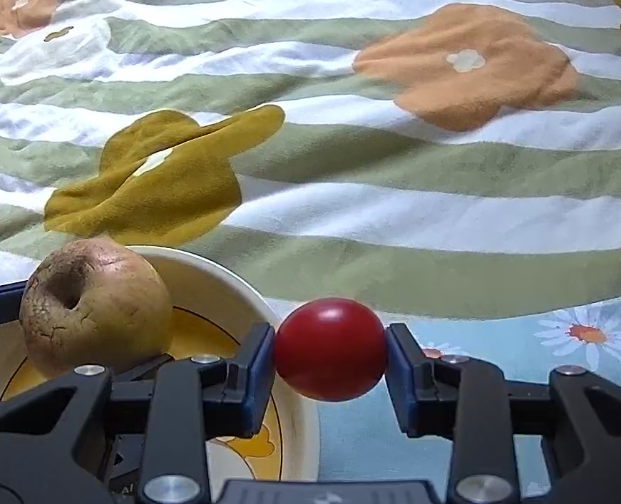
Tell me the distance between the camera and pixel (598, 214).
Answer:
46.6 centimetres
I'd like the distance from the camera to pixel (597, 84).
Answer:
57.2 centimetres
Roughly how far is pixel (597, 84) from pixel (358, 180) in the actual scene?
Answer:
33.7 centimetres
